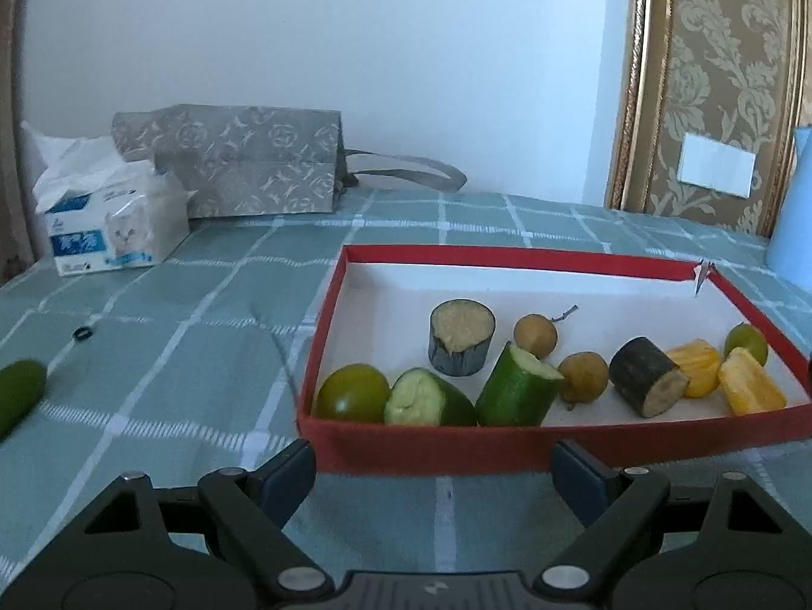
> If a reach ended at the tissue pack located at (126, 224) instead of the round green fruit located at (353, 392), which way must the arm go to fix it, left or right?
right
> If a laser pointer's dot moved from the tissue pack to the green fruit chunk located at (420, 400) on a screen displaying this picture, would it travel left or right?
right
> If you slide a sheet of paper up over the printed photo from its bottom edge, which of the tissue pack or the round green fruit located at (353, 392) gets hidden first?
the round green fruit
